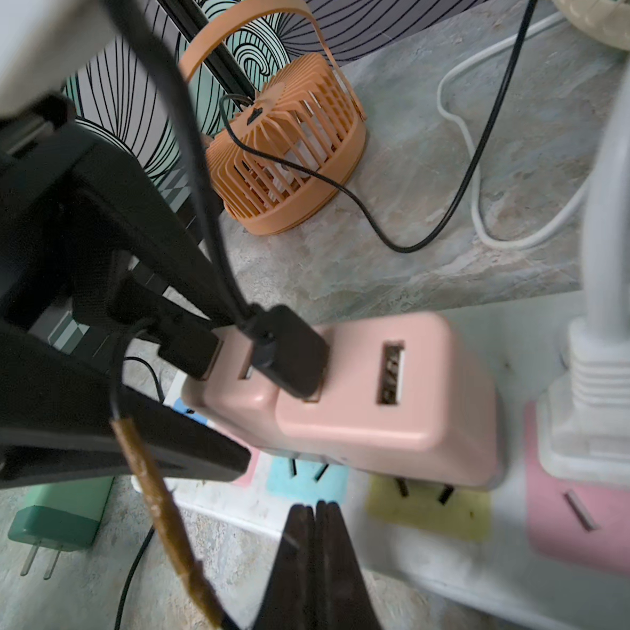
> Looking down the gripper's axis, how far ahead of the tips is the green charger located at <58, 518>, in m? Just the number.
0.082
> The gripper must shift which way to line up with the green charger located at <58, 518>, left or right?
left
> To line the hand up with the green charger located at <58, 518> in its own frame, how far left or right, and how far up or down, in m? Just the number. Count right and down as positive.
[-0.155, 0.115]
